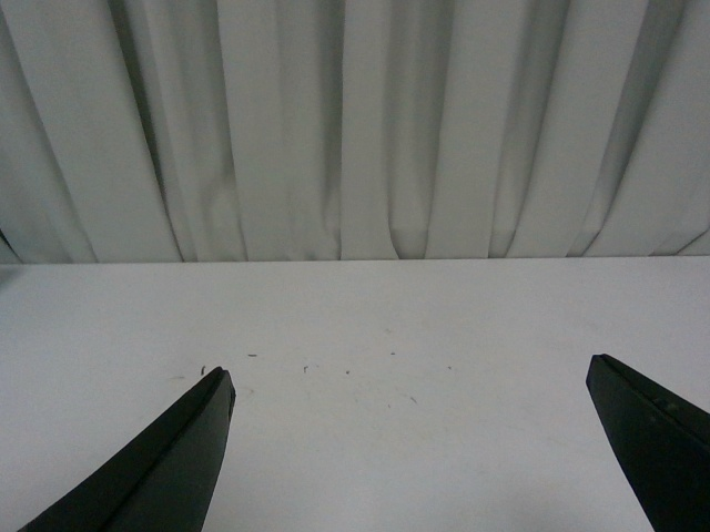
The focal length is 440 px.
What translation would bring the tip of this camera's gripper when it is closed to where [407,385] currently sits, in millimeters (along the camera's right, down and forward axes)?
(45, 93, 349)

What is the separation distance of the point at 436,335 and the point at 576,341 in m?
0.16

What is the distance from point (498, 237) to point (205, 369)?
42.5 cm

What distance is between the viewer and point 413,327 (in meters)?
0.54

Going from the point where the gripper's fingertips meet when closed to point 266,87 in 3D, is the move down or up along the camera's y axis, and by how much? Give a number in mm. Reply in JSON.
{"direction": "up", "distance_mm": 230}

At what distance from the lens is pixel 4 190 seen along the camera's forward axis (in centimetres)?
58.1

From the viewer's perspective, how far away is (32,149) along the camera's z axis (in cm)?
54.1

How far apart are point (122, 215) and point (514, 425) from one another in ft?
1.78

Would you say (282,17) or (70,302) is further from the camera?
(70,302)

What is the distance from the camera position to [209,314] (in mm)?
567

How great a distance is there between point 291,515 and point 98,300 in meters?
0.42

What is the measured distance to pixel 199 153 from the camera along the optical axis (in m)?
0.55

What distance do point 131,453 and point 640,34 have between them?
2.046 ft

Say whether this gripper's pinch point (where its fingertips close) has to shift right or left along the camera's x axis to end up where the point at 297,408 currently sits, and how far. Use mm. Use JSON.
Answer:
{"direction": "left", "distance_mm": 63}

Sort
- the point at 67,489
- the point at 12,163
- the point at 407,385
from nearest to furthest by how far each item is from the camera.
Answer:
the point at 67,489 < the point at 407,385 < the point at 12,163

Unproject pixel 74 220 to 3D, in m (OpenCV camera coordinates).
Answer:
(-0.384, -0.070, 0.599)

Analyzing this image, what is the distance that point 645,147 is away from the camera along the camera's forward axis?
54.8 cm

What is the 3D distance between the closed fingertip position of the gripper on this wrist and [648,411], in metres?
0.05

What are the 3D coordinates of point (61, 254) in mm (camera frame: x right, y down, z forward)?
(-429, -25, 639)

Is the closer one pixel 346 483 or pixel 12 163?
pixel 346 483

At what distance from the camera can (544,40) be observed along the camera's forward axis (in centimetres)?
49.8

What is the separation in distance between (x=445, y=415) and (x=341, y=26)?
16.68 inches

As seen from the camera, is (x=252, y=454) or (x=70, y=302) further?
(x=70, y=302)

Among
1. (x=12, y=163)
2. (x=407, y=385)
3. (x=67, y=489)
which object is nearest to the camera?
(x=67, y=489)

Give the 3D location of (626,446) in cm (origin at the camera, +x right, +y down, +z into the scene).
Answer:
(5.4, 3.5, 8.7)

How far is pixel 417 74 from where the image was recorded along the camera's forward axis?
0.51m

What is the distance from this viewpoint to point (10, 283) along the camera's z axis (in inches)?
24.97
